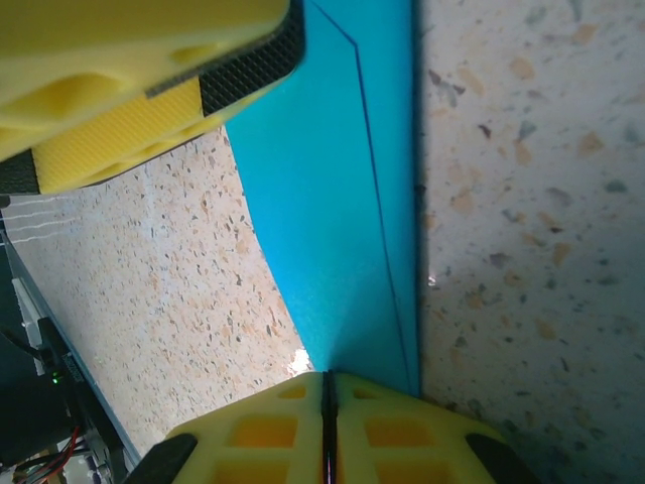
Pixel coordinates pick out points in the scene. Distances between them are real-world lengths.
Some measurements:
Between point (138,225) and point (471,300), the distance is 143 millimetres.
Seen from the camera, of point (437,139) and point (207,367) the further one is point (207,367).
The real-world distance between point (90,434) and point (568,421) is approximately 396 millimetres.
